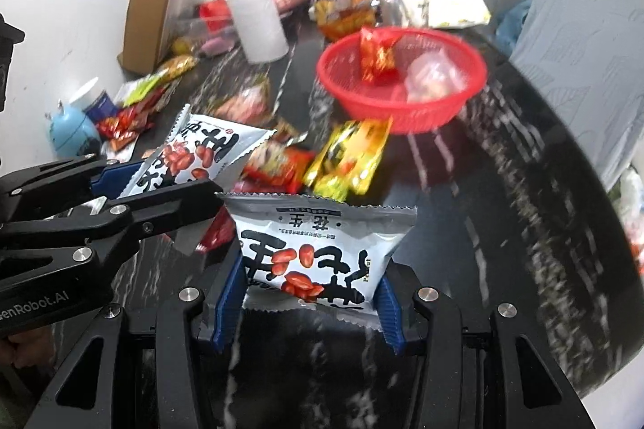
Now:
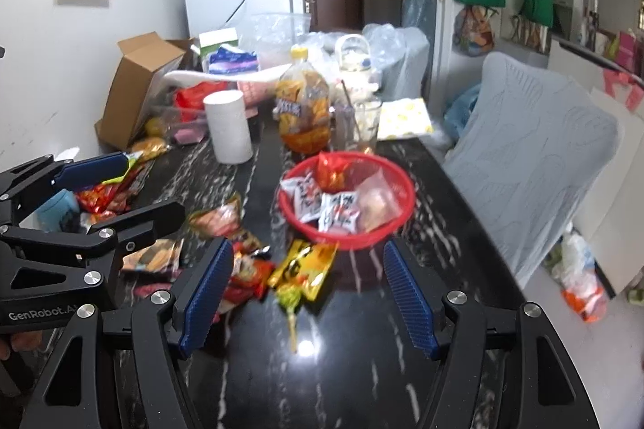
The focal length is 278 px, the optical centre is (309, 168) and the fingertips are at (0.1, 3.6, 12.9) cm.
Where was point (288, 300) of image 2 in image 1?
[330, 196]
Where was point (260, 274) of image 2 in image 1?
[293, 164]
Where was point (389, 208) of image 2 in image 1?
[453, 83]
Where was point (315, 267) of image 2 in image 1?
[364, 151]
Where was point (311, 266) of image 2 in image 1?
[359, 150]
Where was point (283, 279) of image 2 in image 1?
[323, 170]
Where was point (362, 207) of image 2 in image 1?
[419, 83]
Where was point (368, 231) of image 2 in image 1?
[429, 101]
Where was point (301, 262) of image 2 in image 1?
[345, 145]
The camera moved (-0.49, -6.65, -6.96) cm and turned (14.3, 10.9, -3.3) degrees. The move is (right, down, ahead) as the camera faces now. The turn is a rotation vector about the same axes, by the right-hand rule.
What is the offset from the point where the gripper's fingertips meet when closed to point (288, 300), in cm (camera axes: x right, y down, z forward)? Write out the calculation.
Same point in image 1: (330, 196)
Lens distortion: too large to triangulate
Depth ≈ 27.1 cm
Right of the camera ≈ -2.2 cm
Down from the camera ≈ 14.0 cm
Offset = (right, down, depth) - fingertips = (-2.2, 14.0, 27.1) - (0.1, 3.6, 12.9) = (-2.3, 10.4, 14.2) cm
Between the fingers? no
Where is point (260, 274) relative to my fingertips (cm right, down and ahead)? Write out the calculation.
Same point in image 1: (293, 164)
Lens distortion: too large to triangulate
Depth ≈ 29.4 cm
Right of the camera ≈ -5.5 cm
Down from the camera ≈ 12.0 cm
Offset = (right, down, depth) - fingertips = (-5.5, 12.0, 29.4) - (0.1, 3.6, 12.9) = (-5.6, 8.4, 16.5) cm
Between the fingers? no
